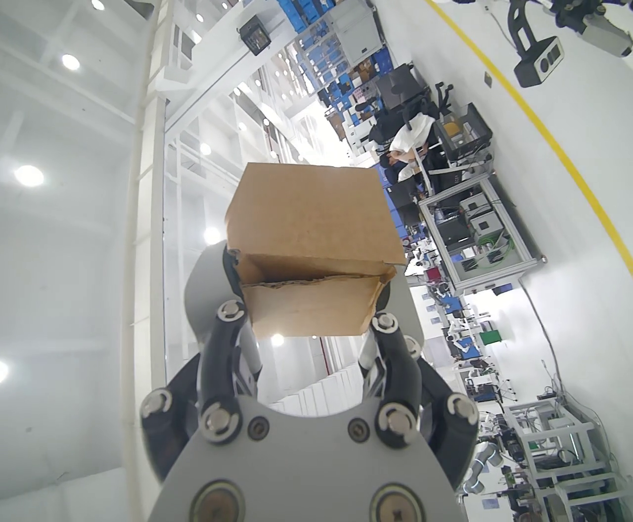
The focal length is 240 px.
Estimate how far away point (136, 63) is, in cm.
591.8
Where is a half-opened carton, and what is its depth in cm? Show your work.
Position in the image: (315, 245)
Edges: (230, 251), (401, 246)
Span in the image = √((401 − 230)² + (251 − 246)²) = 171 px
Actual span ≈ 7.4 cm
Distance from the camera = focal length × actual span / span in the image = 240 × 7.4 / 171 = 10.4 cm
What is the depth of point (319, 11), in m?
5.130
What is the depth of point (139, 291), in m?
4.740
